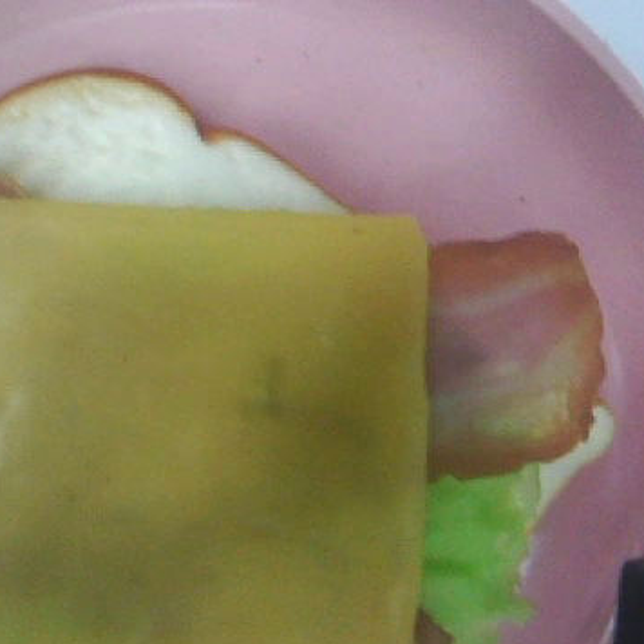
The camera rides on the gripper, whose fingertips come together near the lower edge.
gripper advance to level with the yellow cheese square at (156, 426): 0.031m.
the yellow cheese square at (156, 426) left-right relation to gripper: Left.
